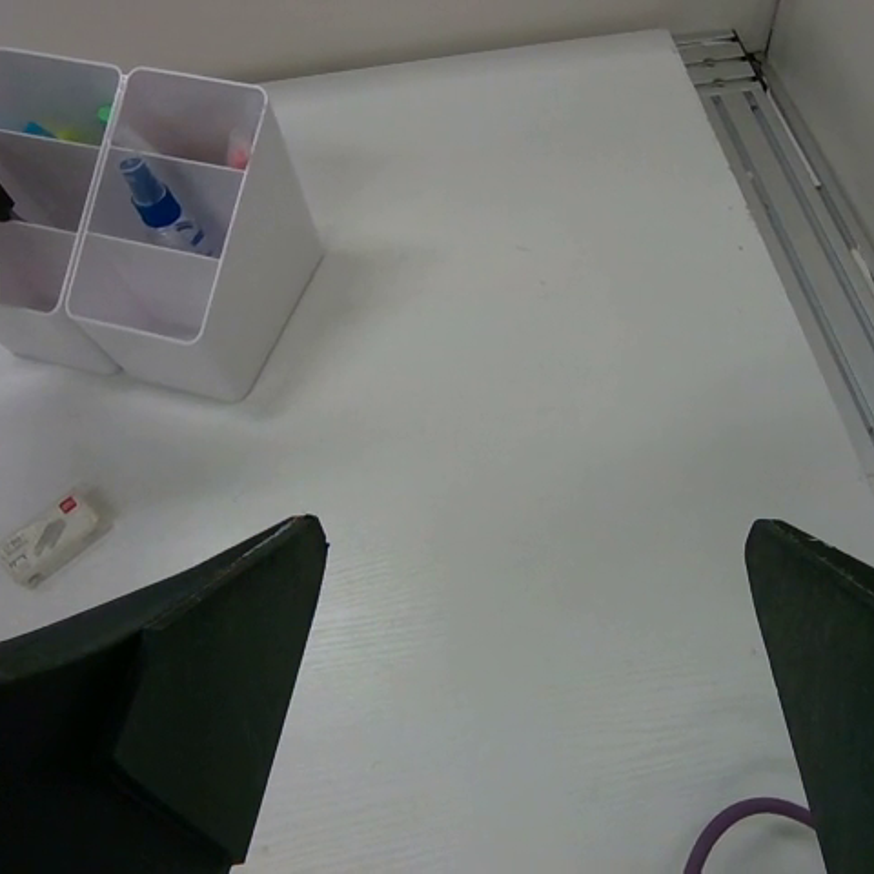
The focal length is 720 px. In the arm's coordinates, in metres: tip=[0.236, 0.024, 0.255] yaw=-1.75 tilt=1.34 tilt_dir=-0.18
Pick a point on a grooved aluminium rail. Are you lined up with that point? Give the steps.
Grooved aluminium rail: at (856, 328)
Where the gripper would land, going straight down: (546, 703)
Error right in the image ~ 0.224 m
Error up in the image ~ 0.255 m
Image right, in the arm's axes = (cos(yaw), sin(yaw)) = (cos(-1.75), sin(-1.75)) = (-0.178, -0.984)
Image up, in the arm's axes = (-sin(yaw), cos(yaw)) = (0.984, -0.178)
Move = error right * image right + error up * image up = 0.224 * (-0.178, -0.984) + 0.255 * (0.984, -0.178) = (0.211, -0.266) m
New position = tip + move = (0.236, 0.024) + (0.211, -0.266) = (0.447, -0.242) m
Length of the move = sqrt(0.211**2 + (-0.266)**2) = 0.340 m
Lined up (within 0.02 m)? 0.340 >= 0.02, so no
